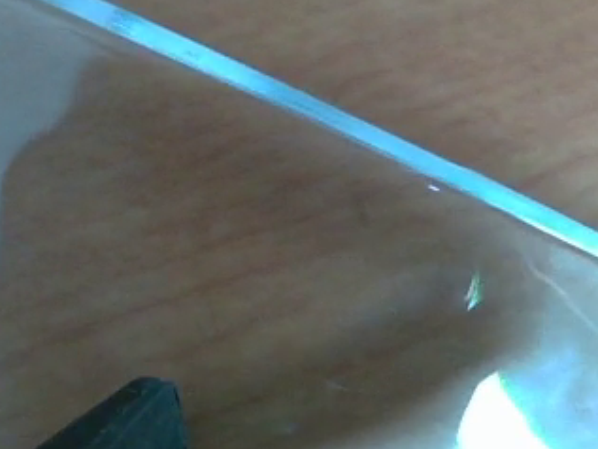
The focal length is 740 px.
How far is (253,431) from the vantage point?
0.352ft

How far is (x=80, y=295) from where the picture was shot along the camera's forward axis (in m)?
0.102

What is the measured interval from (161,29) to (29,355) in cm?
4.6

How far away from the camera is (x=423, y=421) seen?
4.37 inches

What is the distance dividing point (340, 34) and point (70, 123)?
3.8 cm

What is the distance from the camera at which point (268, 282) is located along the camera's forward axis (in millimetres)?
105

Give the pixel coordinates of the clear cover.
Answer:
(263, 265)

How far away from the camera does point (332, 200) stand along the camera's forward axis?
0.342 feet

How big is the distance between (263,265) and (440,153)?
0.030m

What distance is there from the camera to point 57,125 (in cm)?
9.8

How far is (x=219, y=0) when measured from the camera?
9.9 cm

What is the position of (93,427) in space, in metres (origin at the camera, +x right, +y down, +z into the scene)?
(-0.021, 0.021, 0.082)

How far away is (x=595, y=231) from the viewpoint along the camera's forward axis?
111 mm

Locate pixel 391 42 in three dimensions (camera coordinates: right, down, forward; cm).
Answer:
(1.3, -2.6, 10.2)
